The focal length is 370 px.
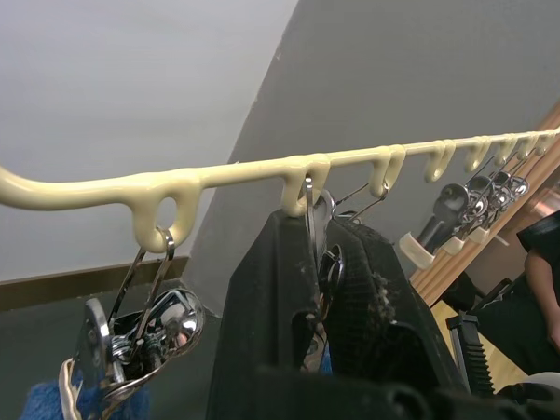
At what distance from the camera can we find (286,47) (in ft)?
2.92

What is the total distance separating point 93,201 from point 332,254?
5.1 centimetres

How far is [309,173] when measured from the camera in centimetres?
9.4

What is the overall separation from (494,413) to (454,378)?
0.01 metres

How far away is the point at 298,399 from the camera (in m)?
0.05

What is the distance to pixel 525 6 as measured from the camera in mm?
567

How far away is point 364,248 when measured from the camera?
0.248ft

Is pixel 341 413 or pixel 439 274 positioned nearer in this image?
pixel 341 413

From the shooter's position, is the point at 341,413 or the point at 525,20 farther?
the point at 525,20

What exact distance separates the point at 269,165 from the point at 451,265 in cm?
50.2

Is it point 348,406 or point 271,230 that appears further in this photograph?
point 271,230

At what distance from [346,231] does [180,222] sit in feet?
0.12

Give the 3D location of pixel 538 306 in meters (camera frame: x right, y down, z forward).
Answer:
(0.733, 0.275, 1.021)

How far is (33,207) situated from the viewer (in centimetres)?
6.6

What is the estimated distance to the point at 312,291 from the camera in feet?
0.22

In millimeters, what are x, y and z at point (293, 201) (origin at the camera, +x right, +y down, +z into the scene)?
(3, -2, 91)

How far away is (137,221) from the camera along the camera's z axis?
0.254 feet

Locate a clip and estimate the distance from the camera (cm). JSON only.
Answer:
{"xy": [320, 226], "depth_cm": 9.0}
